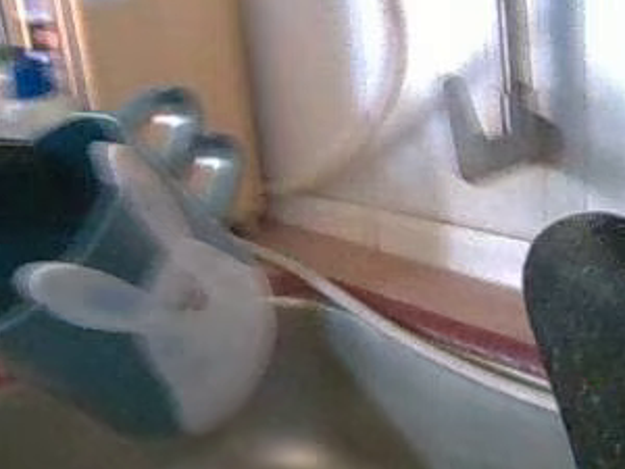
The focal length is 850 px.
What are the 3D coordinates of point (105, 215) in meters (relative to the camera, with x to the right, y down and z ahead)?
(-0.055, -0.005, 0.216)

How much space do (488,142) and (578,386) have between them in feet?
1.418

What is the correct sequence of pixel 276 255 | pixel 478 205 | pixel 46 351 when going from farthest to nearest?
pixel 276 255 → pixel 478 205 → pixel 46 351

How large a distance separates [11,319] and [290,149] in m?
0.548

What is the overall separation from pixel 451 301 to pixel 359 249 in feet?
0.413

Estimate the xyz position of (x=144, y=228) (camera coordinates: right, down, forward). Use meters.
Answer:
(-0.046, -0.002, 0.225)

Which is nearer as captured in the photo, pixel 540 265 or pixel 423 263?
pixel 540 265

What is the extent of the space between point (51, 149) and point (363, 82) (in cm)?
43.6

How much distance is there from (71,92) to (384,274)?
0.272 metres

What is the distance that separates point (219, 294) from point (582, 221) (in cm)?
16.4

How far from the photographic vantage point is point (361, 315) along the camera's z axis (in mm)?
593

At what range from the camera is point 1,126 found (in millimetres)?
581

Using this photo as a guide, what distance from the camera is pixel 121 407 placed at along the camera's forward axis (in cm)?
24.7

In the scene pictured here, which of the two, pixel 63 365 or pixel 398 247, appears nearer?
pixel 63 365

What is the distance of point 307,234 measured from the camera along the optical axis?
29.51 inches

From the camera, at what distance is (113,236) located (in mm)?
218

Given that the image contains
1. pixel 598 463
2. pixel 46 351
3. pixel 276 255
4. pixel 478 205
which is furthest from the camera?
pixel 276 255

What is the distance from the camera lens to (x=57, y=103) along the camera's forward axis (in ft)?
1.910

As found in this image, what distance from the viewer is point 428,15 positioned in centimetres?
59.1

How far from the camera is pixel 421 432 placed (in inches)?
22.96

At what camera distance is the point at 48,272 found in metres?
0.207

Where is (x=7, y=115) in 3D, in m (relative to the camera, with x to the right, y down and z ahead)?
(-0.222, -0.086, 0.581)

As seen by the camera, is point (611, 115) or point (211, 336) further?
point (611, 115)
